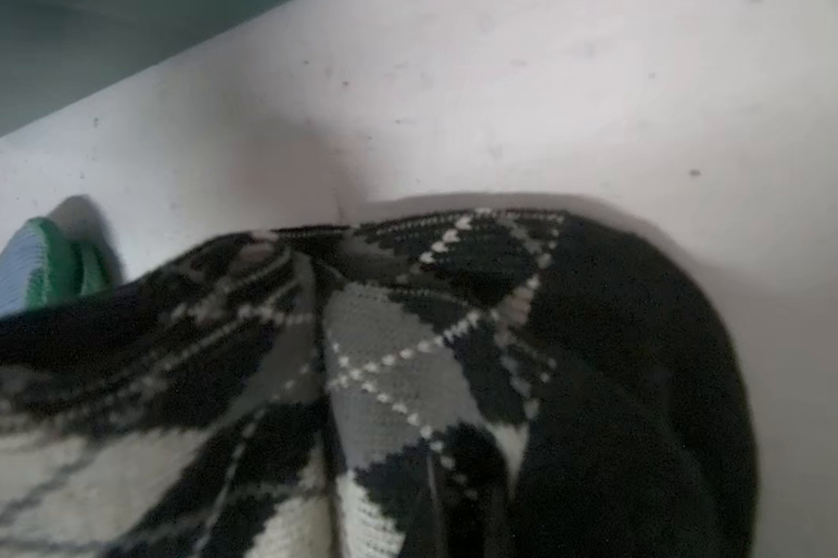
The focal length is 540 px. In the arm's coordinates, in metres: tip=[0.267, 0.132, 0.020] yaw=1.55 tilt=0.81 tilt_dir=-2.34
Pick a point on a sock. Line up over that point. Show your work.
Sock: at (285, 438)
Going straight down, the gripper lands at: (490, 488)
Error right in the picture ≈ -0.022 m
Error up in the picture ≈ 0.013 m
Picture right, in the arm's axes = (cos(yaw), sin(yaw)) = (cos(1.55), sin(1.55)) = (0.021, 1.000)
Picture up, in the arm's axes = (-sin(yaw), cos(yaw)) = (-1.000, 0.021)
Move = error right × picture right + error up × picture up = -0.022 × (0.021, 1.000) + 0.013 × (-1.000, 0.021) = (-0.013, -0.022) m
Goal = tip + move = (0.267, 0.132) + (-0.013, -0.022) = (0.254, 0.110) m
Length of the move = √((-0.013)² + (-0.022)²) = 0.026 m
Lined up already (within 0.02 m)? 0.026 ≥ 0.02, so no
